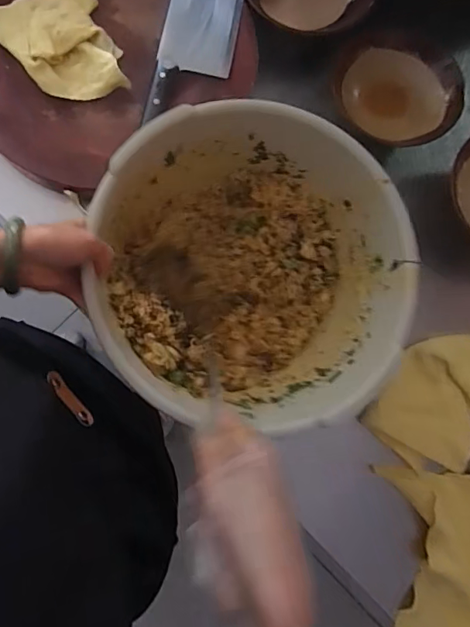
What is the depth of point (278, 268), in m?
0.451
